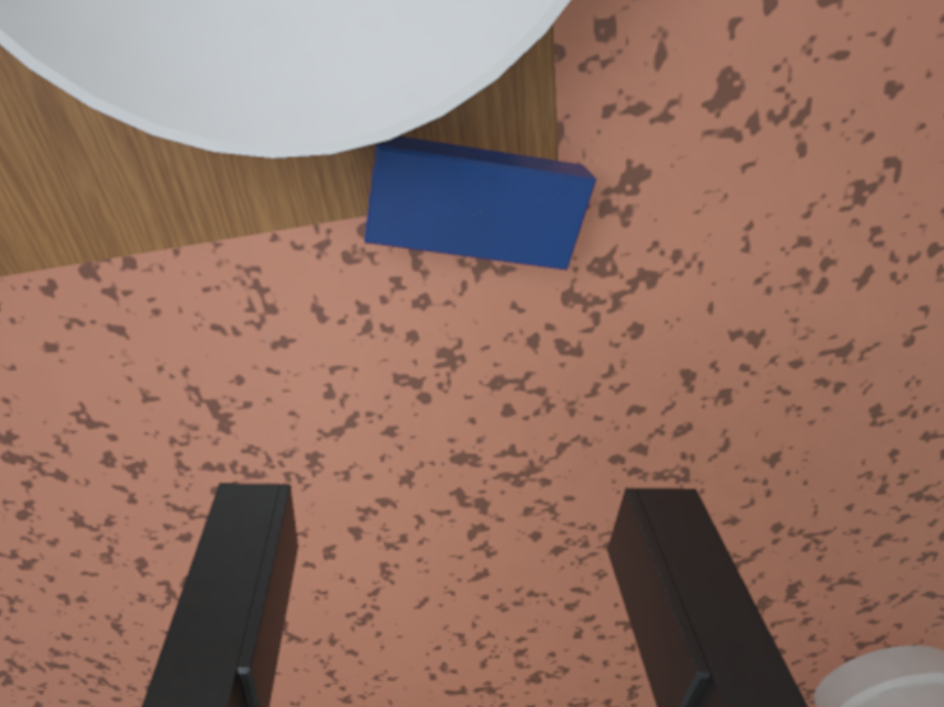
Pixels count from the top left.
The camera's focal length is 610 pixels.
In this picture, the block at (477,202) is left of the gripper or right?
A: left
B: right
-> B
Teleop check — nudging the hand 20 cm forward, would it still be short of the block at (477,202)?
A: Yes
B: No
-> B
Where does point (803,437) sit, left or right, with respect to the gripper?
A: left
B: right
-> B
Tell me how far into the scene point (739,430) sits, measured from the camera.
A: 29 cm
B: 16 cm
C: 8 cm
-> A
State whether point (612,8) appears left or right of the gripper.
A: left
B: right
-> B
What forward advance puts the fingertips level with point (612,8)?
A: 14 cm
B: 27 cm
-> A
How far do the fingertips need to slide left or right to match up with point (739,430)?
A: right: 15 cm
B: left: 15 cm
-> A
